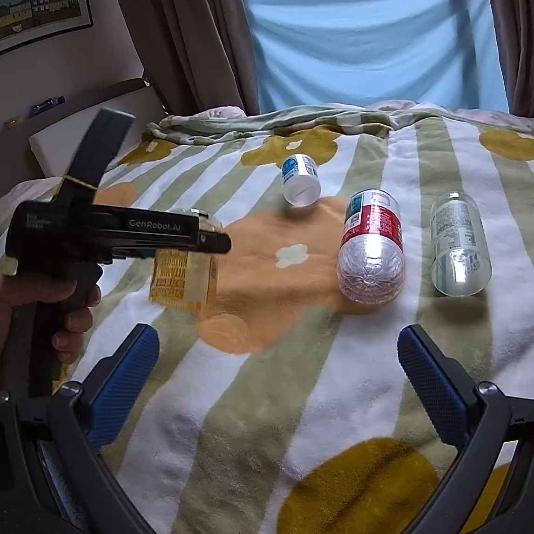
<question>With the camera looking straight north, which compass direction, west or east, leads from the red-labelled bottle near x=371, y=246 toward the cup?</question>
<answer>West</answer>
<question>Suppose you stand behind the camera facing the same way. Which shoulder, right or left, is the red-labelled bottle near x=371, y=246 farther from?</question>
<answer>Left</answer>
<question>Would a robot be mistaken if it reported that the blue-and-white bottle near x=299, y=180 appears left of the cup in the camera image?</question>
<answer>Yes</answer>
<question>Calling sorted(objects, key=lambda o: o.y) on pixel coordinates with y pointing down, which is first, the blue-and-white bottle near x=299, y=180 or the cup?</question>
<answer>The blue-and-white bottle</answer>
